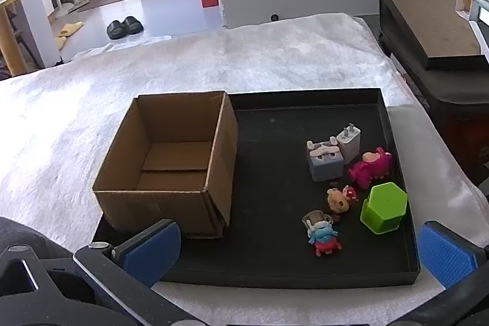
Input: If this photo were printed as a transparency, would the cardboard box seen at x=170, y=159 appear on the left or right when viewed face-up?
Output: left
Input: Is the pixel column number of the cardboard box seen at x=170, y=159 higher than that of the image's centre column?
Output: no
